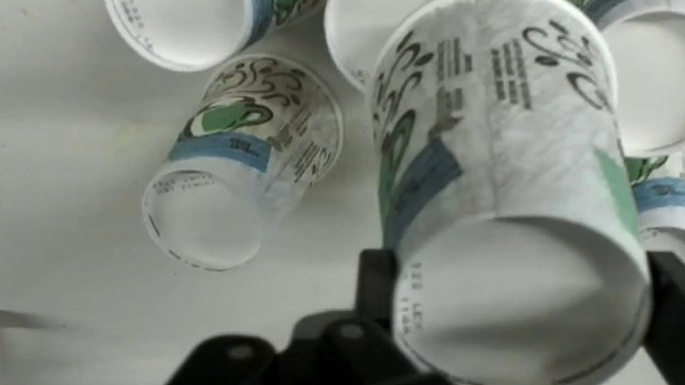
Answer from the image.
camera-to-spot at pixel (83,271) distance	52 centimeters
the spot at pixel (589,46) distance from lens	21 centimeters
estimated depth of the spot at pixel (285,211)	35 centimeters
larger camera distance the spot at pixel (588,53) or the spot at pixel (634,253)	the spot at pixel (588,53)
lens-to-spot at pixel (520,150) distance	16 centimeters
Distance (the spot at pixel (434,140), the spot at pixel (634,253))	5 centimeters
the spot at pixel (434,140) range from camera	17 centimeters
